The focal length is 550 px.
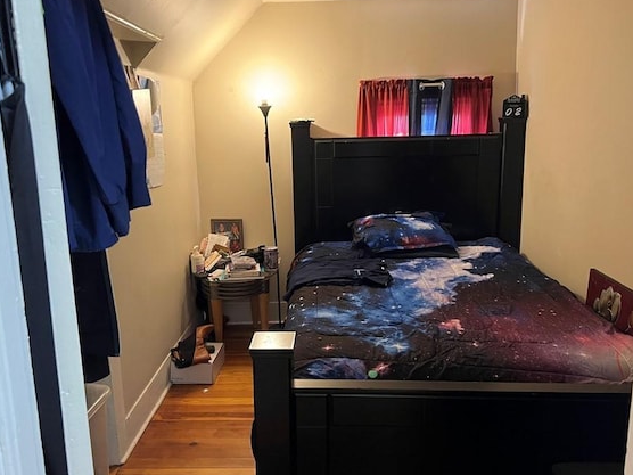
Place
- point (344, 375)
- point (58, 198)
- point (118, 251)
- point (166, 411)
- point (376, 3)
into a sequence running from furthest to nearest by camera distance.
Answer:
point (376, 3)
point (166, 411)
point (118, 251)
point (344, 375)
point (58, 198)

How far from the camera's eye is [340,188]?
12.0 ft

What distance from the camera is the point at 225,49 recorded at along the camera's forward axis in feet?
12.0

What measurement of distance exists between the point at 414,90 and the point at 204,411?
2333 mm

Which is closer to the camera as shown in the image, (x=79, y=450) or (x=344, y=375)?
(x=79, y=450)

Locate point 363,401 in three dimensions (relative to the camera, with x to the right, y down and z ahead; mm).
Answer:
(147, 509, 1724)

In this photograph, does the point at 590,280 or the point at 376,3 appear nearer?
the point at 590,280

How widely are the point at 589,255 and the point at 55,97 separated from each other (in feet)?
7.83

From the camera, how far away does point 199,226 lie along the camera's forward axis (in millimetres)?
3855

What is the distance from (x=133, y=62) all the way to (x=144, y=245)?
86 centimetres

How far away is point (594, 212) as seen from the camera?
249cm

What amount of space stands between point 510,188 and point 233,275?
6.10 ft

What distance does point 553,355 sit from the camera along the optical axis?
185cm

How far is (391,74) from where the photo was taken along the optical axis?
11.9ft

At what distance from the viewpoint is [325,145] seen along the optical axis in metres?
3.62

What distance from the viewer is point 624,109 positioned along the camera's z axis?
7.29 feet

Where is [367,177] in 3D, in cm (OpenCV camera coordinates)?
(33, -40, 364)

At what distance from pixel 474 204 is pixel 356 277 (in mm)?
1310

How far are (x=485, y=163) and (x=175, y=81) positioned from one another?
6.61ft

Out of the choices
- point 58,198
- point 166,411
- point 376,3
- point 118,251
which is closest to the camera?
point 58,198

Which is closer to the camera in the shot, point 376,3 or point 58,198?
point 58,198

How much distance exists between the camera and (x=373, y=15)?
11.7 feet

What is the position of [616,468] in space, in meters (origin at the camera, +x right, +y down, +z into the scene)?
(0.83, 0.64, 1.54)
